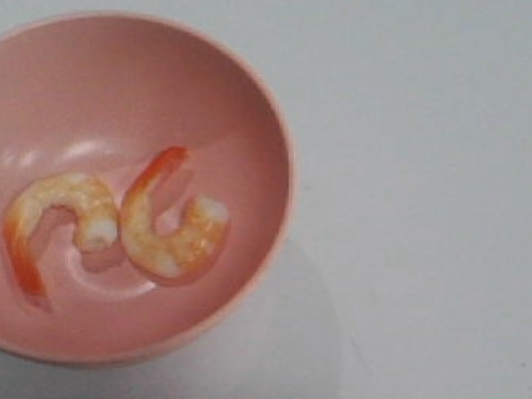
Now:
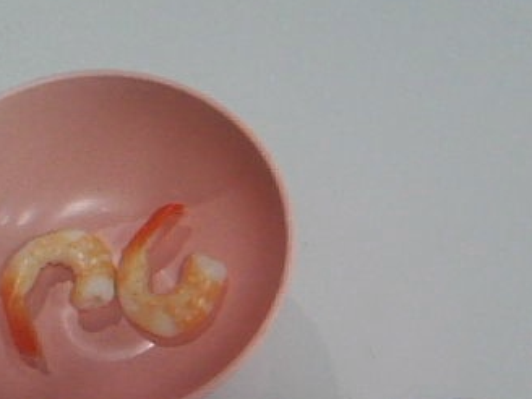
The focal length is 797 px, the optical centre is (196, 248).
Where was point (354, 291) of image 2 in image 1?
[355, 234]
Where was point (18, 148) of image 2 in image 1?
[20, 89]
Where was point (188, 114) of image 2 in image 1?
[191, 55]
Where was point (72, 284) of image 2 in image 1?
[74, 226]
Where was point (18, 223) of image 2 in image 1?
[21, 164]
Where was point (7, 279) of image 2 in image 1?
[10, 220]
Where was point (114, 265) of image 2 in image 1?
[116, 207]
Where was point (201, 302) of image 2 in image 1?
[204, 243]
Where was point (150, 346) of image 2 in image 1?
[152, 286]
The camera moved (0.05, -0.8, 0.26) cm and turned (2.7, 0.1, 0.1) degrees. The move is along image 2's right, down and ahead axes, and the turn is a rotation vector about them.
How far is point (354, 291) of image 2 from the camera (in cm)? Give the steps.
In image 1: (355, 234)
Lens distortion: small
Corrected for the turn = (355, 234) rotated by (-2.7, -0.1, -0.1) degrees = (354, 271)
Shift in y = 271 - 291 = -20 px
Pixels from centre = 271 - 248 = 23 px
Depth = (focal length * move down - pixels from centre * move ahead) / shift = (797 * (-0.8) - 23 * 0.26) / (-20) = (-637.6 - 5.98) / (-20) = -643.58 / (-20) = 32.2 cm
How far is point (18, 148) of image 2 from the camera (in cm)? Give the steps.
In image 1: (20, 89)
Lens distortion: small
Corrected for the turn = (20, 89) rotated by (-2.7, -0.1, -0.1) degrees = (20, 128)
Shift in y = 128 - 148 = -20 px
Pixels from centre = 128 - 248 = -120 px
Depth = (focal length * move down - pixels from centre * move ahead) / shift = (797 * (-0.8) - (-120) * 0.26) / (-20) = (-637.6 - (-31.2)) / (-20) = -606.4 / (-20) = 30.3 cm
